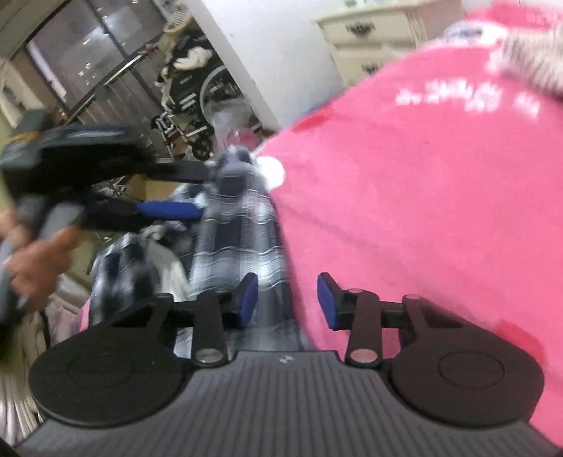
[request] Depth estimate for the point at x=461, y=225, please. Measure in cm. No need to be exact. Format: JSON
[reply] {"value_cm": 15}
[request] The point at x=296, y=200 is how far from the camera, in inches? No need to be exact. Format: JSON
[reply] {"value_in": 9}
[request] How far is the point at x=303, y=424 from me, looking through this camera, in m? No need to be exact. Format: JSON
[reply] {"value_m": 0.04}
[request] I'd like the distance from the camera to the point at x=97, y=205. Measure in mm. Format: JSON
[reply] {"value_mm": 149}
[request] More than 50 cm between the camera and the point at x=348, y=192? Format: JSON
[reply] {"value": false}
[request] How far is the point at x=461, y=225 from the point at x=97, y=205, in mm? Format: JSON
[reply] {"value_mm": 248}
